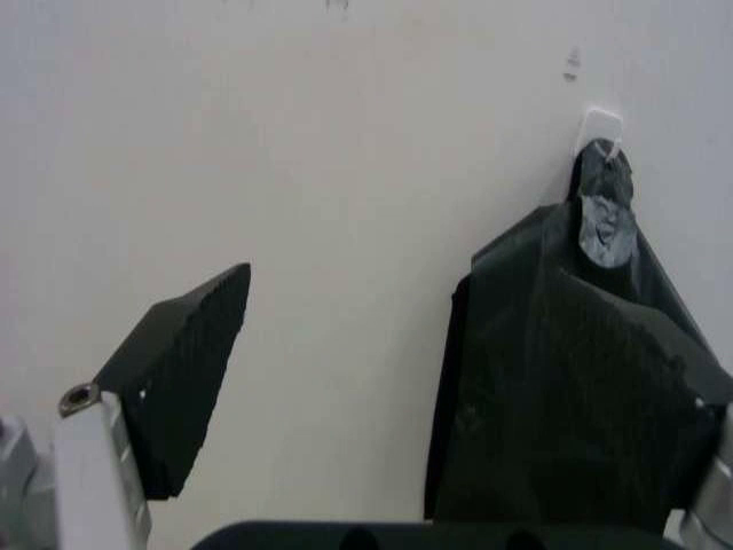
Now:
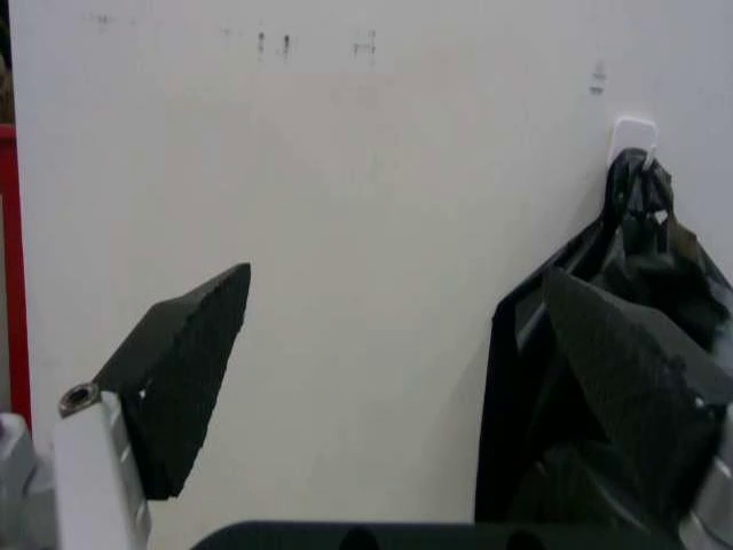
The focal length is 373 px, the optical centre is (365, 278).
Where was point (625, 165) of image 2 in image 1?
[593, 156]
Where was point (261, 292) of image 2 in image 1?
[219, 253]
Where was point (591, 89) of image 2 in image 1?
[564, 76]
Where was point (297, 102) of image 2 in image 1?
[262, 54]
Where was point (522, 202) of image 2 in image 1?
[490, 183]
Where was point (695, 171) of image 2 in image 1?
[656, 168]
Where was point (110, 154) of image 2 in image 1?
[52, 88]
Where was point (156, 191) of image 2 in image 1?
[105, 136]
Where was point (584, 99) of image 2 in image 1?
[557, 84]
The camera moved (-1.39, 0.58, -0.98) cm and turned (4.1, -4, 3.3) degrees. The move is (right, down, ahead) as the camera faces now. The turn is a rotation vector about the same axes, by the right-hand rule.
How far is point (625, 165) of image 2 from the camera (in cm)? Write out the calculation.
Match in image 1: (593, 156)
Lens distortion: small, but non-square pixels can throw off triangulation
Depth by eye ≈ 43.0 cm
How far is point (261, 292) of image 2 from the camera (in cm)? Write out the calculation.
Match in image 1: (219, 253)
Lens distortion: small
Without the rotation = (219, 253) rotated by (-4.1, 4, -3.3) degrees = (248, 287)
Shift in x = 248 − 261 = -13 px
Pixels from centre = 248 − 365 = -117 px
Depth = (focal length × move right − pixels from centre × move ahead) ÷ shift = (373 × (-1.39) − (-117) × (-0.98)) ÷ (-13) = (-518.47 − 114.66) ÷ (-13) = -633.13 ÷ (-13) = 48.7 cm
